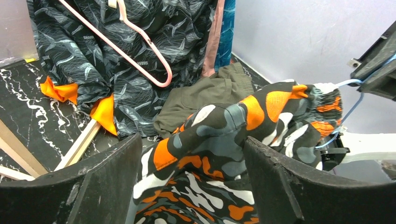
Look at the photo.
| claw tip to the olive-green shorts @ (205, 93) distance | 417 millimeters |
